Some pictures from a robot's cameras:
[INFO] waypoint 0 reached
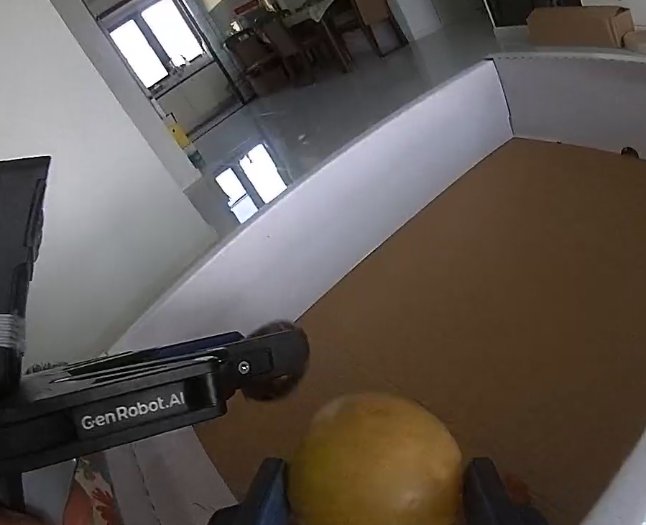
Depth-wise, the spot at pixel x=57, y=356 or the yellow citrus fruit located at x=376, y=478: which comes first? The yellow citrus fruit located at x=376, y=478.
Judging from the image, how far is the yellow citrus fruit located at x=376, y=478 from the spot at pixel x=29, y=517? 4.5 inches.
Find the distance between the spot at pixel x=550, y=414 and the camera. 7.8 inches.
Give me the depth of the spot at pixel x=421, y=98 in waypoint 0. 14.9 inches.
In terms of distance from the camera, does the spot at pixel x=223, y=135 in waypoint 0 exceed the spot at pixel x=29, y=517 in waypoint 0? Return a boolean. True
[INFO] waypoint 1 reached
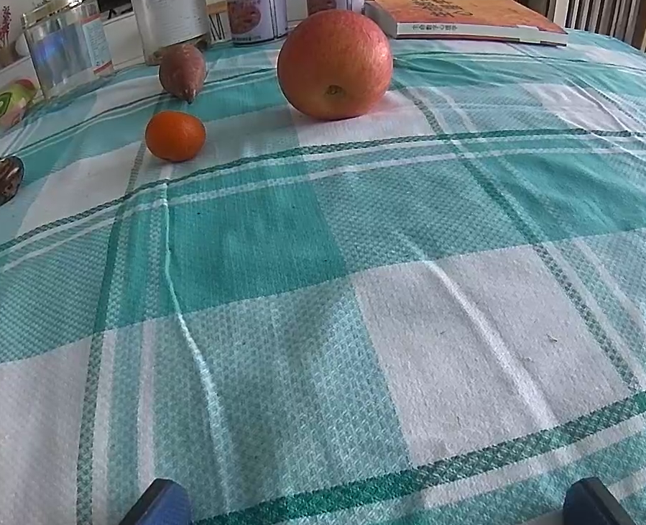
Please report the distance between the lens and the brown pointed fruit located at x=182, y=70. 12.4 inches.
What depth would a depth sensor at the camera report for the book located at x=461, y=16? 16.2 inches.
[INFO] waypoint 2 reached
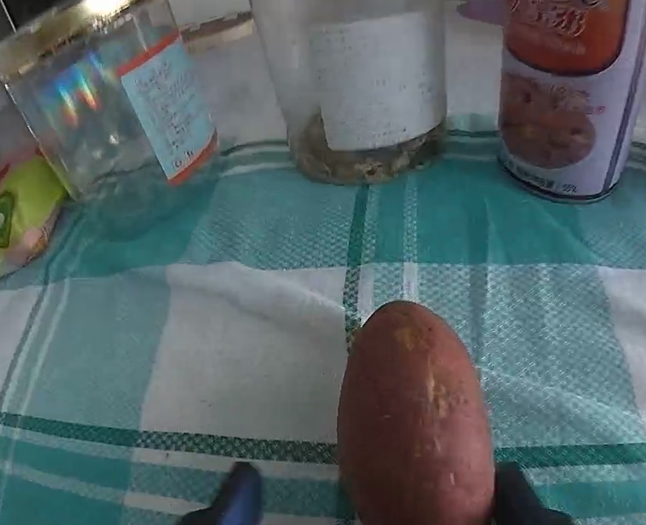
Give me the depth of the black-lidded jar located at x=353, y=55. 5.9 inches.
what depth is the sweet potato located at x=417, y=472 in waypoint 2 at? 3.2 inches.
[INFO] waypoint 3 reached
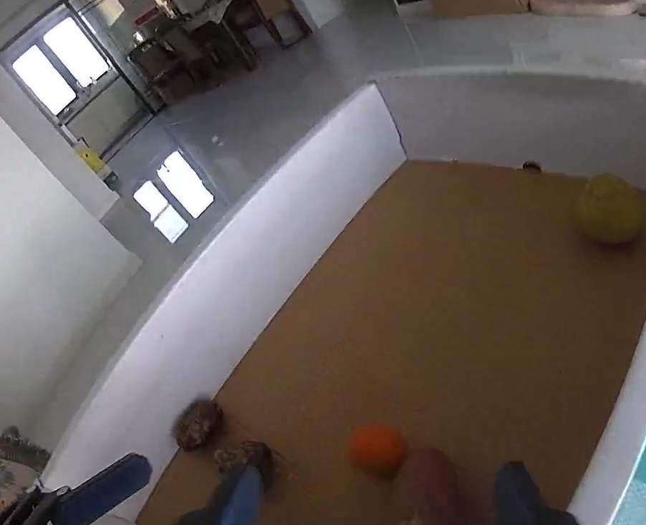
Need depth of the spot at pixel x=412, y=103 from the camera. 15.5 inches.
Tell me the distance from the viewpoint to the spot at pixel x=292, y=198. 14.5 inches.
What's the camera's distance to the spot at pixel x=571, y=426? 7.9 inches.
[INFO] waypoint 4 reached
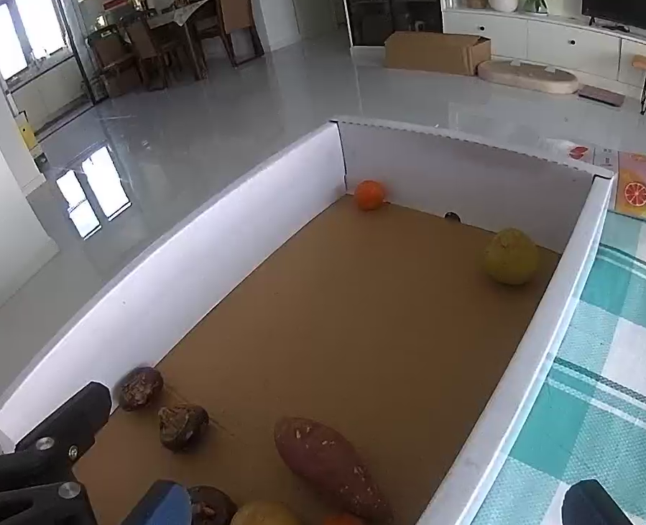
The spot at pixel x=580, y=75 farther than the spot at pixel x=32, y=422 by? 75.8 inches.
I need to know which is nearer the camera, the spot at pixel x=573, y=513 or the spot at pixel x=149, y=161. The spot at pixel x=573, y=513.
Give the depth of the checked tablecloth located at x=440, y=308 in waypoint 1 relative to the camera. 5.7 inches.
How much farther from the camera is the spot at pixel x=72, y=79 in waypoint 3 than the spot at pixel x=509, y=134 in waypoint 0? 147.6 inches.
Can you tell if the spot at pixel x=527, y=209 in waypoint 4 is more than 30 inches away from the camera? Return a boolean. False
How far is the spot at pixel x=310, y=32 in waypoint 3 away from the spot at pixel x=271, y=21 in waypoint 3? 15.1 inches.
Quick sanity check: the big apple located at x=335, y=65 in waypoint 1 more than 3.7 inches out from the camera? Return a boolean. True
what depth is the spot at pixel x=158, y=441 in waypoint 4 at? 12.4 inches.
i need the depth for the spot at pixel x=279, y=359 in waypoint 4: 14.0 inches.
